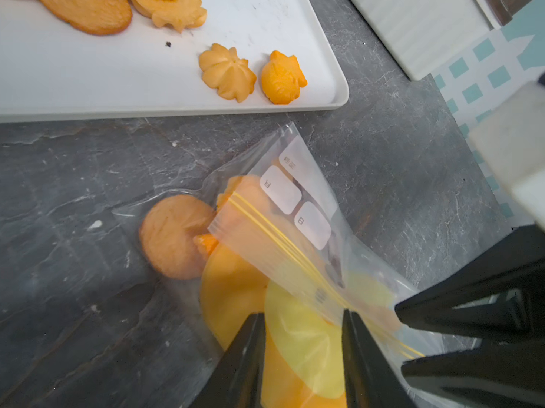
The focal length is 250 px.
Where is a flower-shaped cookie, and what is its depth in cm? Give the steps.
Location: (227, 76)
Opposite edges: (212, 87), (241, 59)
Apparent size = √((241 − 212)² + (87 − 59)²) = 40 px
Real size ≈ 3.1 cm
Distance from the camera = focal length × real size ÷ apparent size = 250 × 3.1 ÷ 40 = 19.4 cm
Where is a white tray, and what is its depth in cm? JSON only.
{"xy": [25, 68], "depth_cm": 11.8}
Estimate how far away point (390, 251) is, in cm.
23.7
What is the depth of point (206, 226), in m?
0.136
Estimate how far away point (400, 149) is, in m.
0.324
